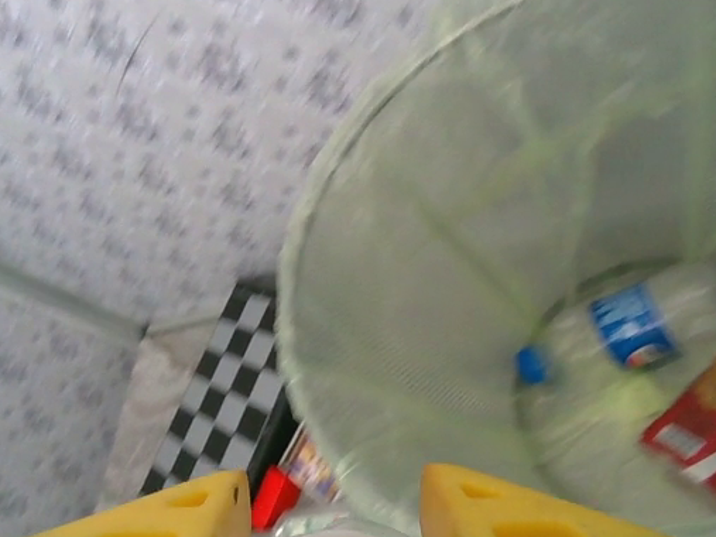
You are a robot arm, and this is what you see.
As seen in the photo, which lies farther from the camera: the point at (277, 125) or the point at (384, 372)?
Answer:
The point at (277, 125) is more distant.
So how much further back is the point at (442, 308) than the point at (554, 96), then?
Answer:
Around 3.0in, I think.
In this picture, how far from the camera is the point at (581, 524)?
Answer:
Maybe 2.7in.
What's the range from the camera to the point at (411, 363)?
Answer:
I'd say 13.8in.
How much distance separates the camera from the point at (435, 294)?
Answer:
Depth: 15.1in.
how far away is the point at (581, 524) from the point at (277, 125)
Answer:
The distance is about 18.2in.
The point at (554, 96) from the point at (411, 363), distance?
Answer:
Close to 7.0in.
